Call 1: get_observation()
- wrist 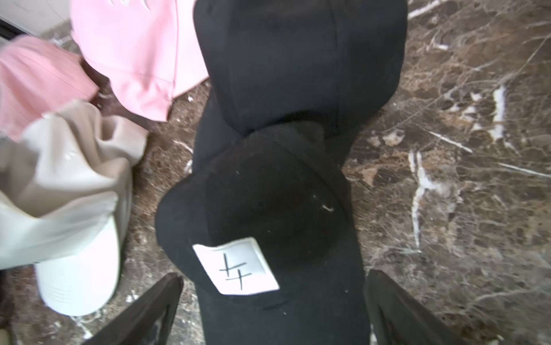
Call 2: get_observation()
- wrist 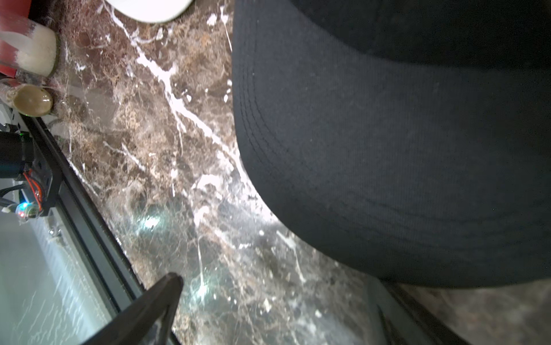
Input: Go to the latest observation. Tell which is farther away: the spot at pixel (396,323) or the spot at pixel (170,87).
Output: The spot at pixel (170,87).
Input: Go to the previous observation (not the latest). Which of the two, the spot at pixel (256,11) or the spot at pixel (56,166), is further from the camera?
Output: That's the spot at pixel (56,166).
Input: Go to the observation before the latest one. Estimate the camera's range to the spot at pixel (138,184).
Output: 10.6 inches or so.
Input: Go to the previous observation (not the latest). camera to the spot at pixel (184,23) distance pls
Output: Roughly 9.1 inches from the viewpoint.
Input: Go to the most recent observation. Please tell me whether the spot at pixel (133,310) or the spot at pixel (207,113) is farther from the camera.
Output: I think the spot at pixel (207,113).
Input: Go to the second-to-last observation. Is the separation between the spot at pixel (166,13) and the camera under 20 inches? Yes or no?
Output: Yes
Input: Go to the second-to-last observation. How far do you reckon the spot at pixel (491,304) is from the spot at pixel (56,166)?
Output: About 15.1 inches.
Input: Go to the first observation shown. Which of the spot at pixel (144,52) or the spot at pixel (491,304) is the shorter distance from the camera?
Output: The closer one is the spot at pixel (491,304).
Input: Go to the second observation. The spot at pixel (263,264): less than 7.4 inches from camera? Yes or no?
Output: Yes
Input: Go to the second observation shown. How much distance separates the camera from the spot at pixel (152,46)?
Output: Its depth is about 7.1 inches.
